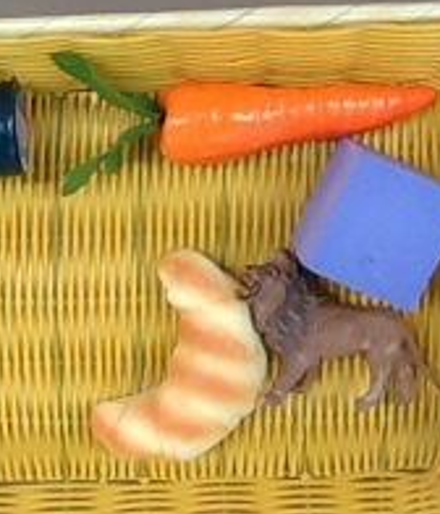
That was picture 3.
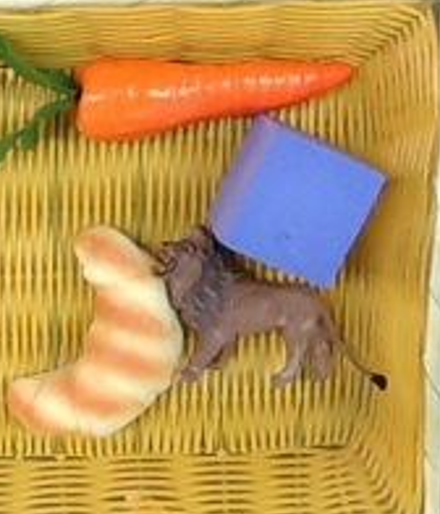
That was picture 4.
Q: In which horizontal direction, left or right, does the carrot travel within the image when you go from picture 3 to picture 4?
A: left
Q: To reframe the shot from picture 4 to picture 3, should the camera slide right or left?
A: left
